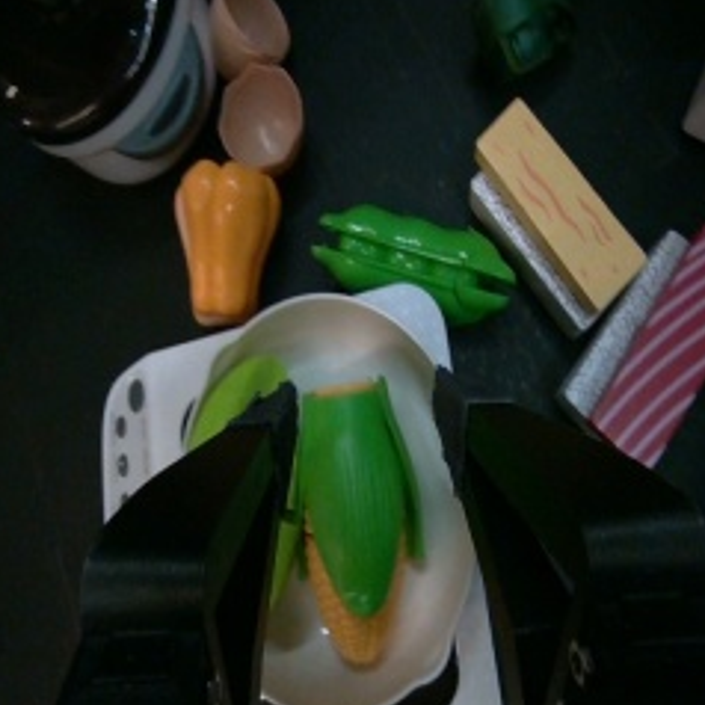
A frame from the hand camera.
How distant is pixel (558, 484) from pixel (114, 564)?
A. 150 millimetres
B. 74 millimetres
B

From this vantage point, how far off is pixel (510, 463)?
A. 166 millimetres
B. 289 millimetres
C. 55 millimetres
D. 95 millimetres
D

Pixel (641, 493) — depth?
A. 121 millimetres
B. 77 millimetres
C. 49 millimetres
B

